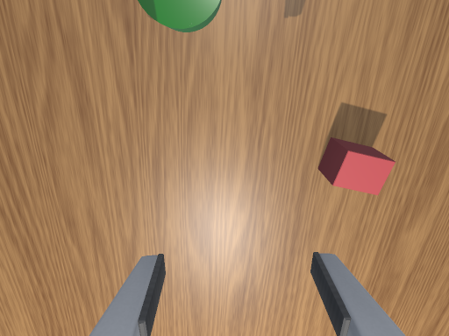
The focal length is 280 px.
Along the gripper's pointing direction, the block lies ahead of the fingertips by 6.9 centimetres.
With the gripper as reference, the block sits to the right.
